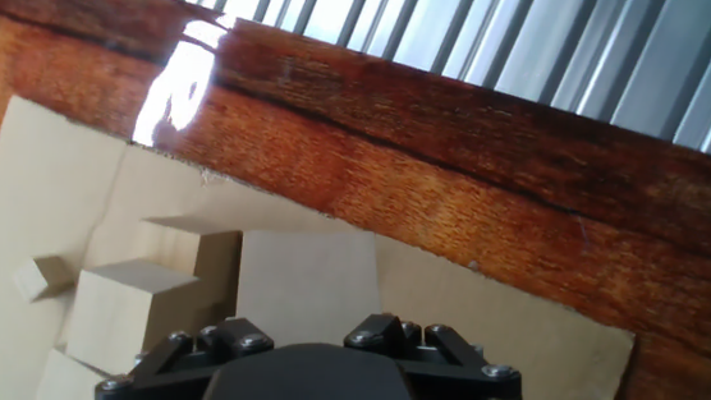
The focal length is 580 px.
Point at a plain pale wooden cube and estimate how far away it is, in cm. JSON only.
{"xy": [42, 277], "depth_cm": 51.2}
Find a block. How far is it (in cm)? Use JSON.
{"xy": [140, 299], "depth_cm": 37.4}
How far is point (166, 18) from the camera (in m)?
0.523
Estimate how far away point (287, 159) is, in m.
0.478
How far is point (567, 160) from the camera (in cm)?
40.7
